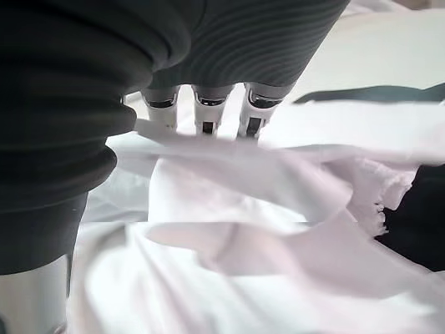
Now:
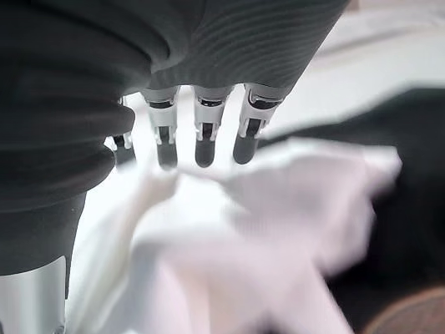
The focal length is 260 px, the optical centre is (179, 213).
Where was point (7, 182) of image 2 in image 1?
on the gripper
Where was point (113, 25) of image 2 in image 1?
on the gripper
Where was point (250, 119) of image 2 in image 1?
on the gripper
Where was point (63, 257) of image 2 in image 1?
on the gripper
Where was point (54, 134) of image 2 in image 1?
on the gripper
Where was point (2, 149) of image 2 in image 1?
on the gripper
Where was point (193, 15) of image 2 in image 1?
on the gripper
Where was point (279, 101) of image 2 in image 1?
on the gripper
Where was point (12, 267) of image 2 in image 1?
on the gripper
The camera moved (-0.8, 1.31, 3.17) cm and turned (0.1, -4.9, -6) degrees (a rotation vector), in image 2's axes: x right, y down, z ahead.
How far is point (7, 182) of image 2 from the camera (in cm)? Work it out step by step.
Same point in image 1: it moves with the camera, so can't triangulate
Estimated depth ≈ 5.0 cm
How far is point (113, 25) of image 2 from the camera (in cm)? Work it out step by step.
Same point in image 1: it moves with the camera, so can't triangulate
Estimated depth ≈ 4.9 cm
